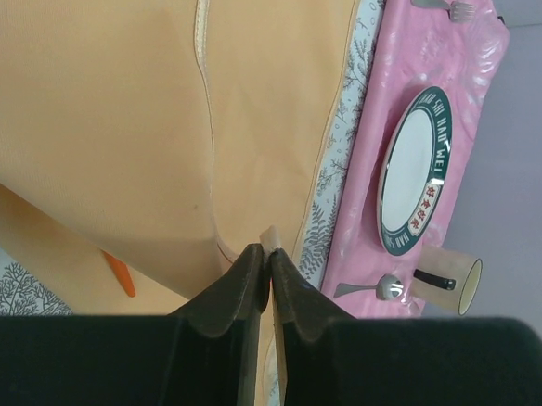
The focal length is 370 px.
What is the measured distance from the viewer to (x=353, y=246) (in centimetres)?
37.5

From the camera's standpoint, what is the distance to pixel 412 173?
459 mm

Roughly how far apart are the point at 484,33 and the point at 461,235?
34.5 centimetres

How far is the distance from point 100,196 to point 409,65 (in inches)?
13.34

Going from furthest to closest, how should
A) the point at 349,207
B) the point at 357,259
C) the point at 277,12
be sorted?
the point at 357,259 → the point at 349,207 → the point at 277,12

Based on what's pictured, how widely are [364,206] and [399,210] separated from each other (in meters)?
0.106

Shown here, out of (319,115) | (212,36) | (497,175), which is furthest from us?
(497,175)

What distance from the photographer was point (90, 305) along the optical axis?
18.4 cm

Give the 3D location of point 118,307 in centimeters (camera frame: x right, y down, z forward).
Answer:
(-8.3, 5.7, 19.5)

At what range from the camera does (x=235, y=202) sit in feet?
0.804

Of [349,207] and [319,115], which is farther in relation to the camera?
[349,207]

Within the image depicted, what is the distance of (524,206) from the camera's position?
2.025 ft

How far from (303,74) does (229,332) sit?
0.234 metres

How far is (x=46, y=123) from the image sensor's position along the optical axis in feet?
0.480

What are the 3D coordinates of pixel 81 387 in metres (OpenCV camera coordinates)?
(-0.016, 0.015, 0.029)

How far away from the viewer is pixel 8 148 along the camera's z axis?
0.138 metres

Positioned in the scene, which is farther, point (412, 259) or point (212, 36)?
point (412, 259)

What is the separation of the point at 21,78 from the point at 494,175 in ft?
2.328

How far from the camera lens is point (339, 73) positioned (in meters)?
0.298

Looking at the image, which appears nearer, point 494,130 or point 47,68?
point 47,68

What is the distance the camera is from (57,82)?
0.147 metres

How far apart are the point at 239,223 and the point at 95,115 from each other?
121mm

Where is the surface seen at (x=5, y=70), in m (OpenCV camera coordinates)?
(-0.099, -0.049, 0.134)
